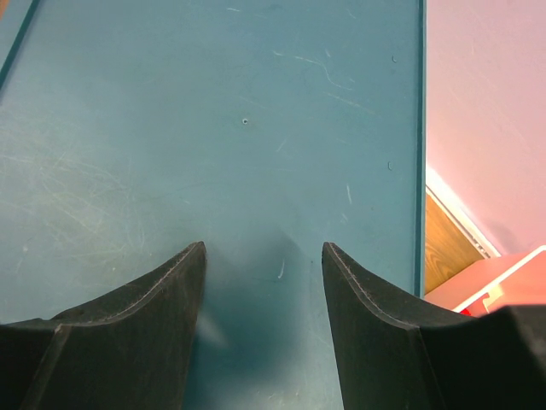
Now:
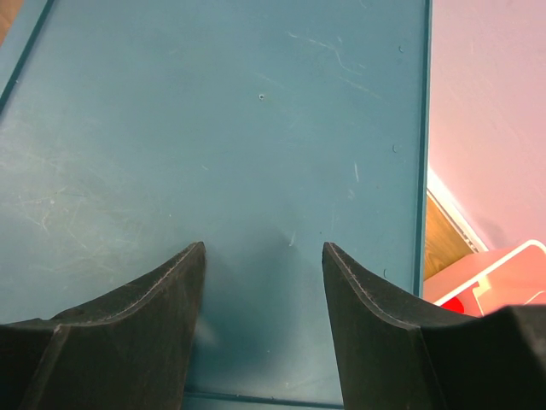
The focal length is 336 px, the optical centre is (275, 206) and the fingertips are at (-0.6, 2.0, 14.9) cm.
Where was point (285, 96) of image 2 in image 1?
[271, 117]
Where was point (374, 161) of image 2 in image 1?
[367, 180]
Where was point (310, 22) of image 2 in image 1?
[296, 38]
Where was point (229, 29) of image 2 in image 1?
[211, 50]
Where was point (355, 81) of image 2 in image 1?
[345, 97]
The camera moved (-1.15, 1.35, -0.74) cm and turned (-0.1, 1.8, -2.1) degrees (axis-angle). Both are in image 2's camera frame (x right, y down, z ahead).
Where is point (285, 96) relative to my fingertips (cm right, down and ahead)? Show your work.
In image 1: (271, 117)
Lens distortion: small
With the camera's turn undone = (271, 117) rotated by (0.1, -1.8, 2.1) degrees = (264, 116)
Parallax in x = 264 − 285 = -21 px
Pixels from centre = 264 − 275 = -11 px
Depth = (focal length × move right − pixels from centre × move ahead) ÷ parallax = (336 × (-1.15) − (-11) × (-0.74)) ÷ (-21) = (-386.4 − 8.14) ÷ (-21) = -394.54 ÷ (-21) = 18.8 cm
Right of the camera = (x − centre x) × depth ÷ focal length = (285 − 275) × 18.8 ÷ 336 = 0.6 cm
Down from the camera = (y − centre y) × depth ÷ focal length = (96 − 206) × 18.8 ÷ 336 = -6.2 cm
From the fingertips = (right, down, depth) − fingertips = (0.6, -6.2, 18.8) − (-0.6, 2.0, 14.9) = (1.2, -8.2, 3.9) cm
Between the fingers? no
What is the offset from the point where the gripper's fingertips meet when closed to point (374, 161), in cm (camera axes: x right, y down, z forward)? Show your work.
In image 1: (367, 180)
Lens distortion: small
With the camera's turn undone = (367, 180) rotated by (0.1, -1.8, 2.1) degrees = (357, 183)
Parallax in y = 183 − 161 = 22 px
Pixels from centre = 183 − 206 = -23 px
Depth = (focal length × move down − pixels from centre × move ahead) ÷ parallax = (336 × 1.35 − (-23) × (-0.74)) ÷ 22 = (453.6 − 17.02) ÷ 22 = 436.58 ÷ 22 = 19.8 cm
Right of the camera = (x − centre x) × depth ÷ focal length = (374 − 275) × 19.8 ÷ 336 = 5.8 cm
Down from the camera = (y − centre y) × depth ÷ focal length = (161 − 206) × 19.8 ÷ 336 = -2.7 cm
From the fingertips = (right, down, depth) − fingertips = (5.8, -2.7, 19.8) − (-0.6, 2.0, 14.9) = (6.4, -4.7, 4.9) cm
Between the fingers? no
